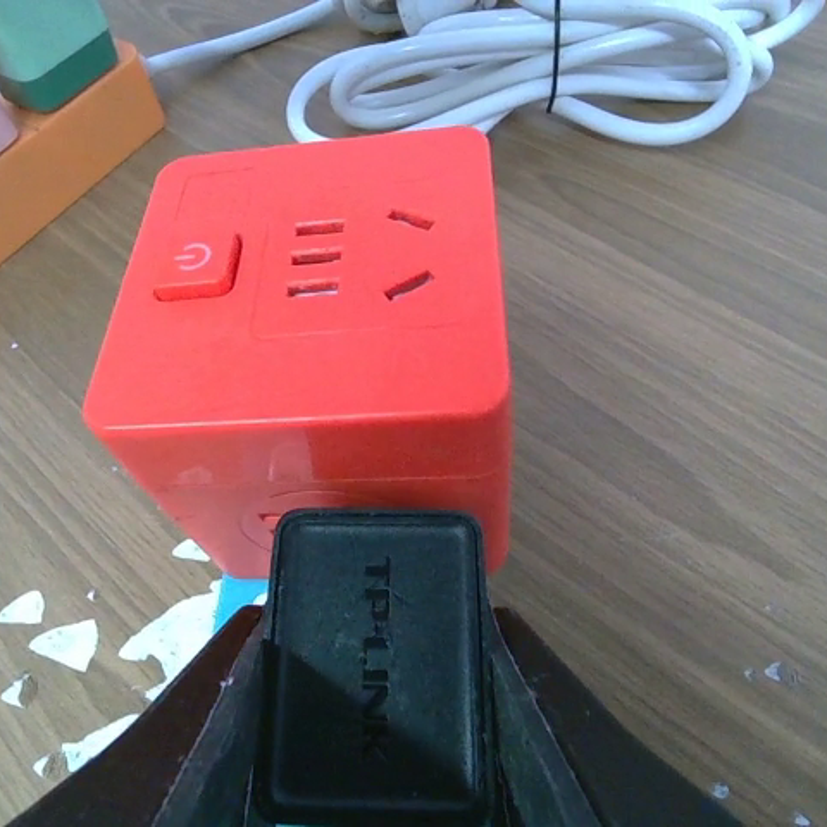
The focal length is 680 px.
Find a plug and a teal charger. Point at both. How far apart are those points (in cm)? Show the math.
Plug: at (304, 354), depth ≈ 9.2 cm
Teal charger: at (43, 50), depth ≈ 22.5 cm
Difference across the image ≈ 15.3 cm
Depth difference = 22.5 − 9.2 = 13.3 cm
Distance = √(difference across the image² + depth difference²) = √(15.3² + 13.3²) = 20.3 cm
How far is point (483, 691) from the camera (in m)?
0.081
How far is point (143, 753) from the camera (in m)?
0.060
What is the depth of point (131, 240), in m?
0.245
